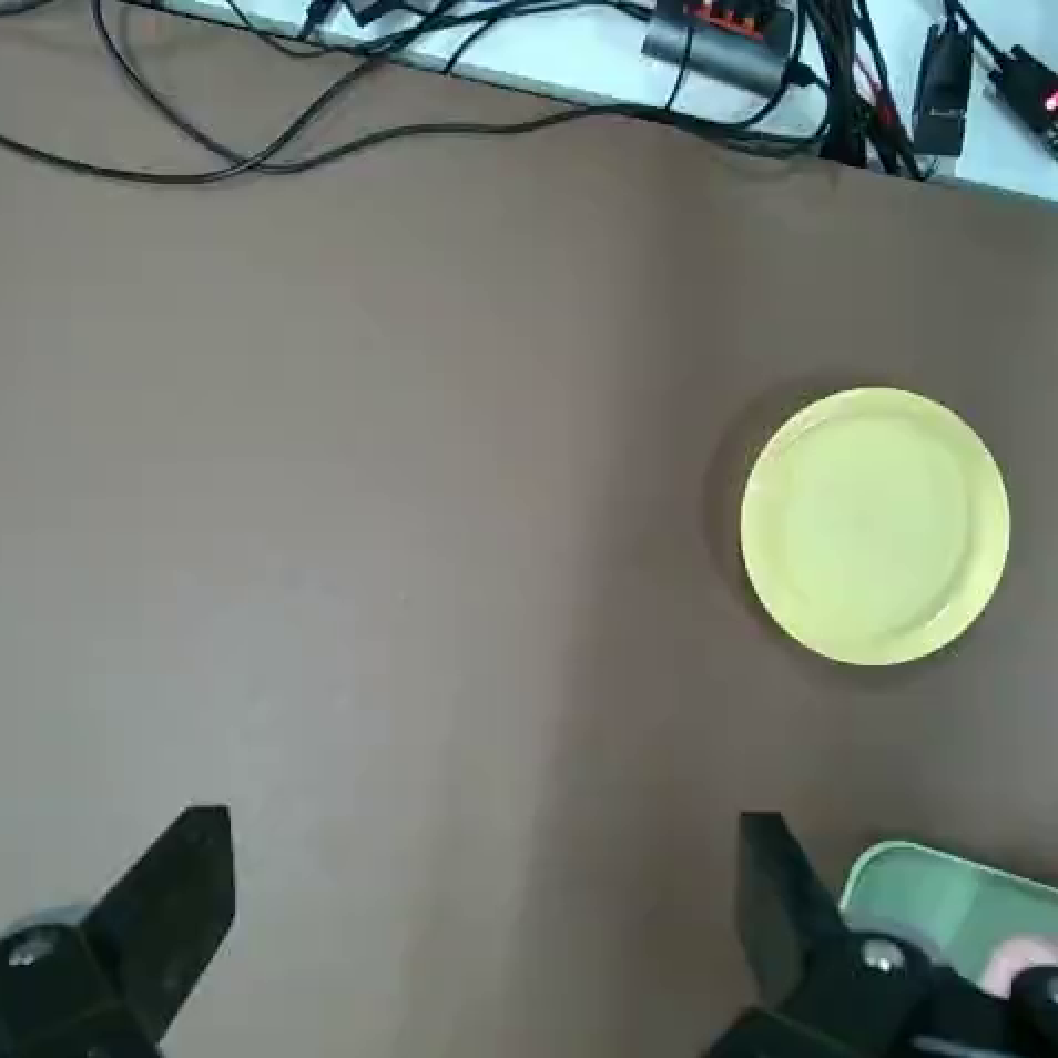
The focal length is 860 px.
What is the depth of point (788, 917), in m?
0.108
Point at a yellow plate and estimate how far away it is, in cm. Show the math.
Location: (875, 515)
Opposite edges: (875, 389), (875, 664)
Size in pixels = 664 - 389 = 275 px
Physical size: about 18.6 cm
Depth = focal length * physical size / size in pixels = 860 * 18.6 / 275 = 58.2 cm
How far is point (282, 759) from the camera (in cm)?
57.1
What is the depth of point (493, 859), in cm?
57.9
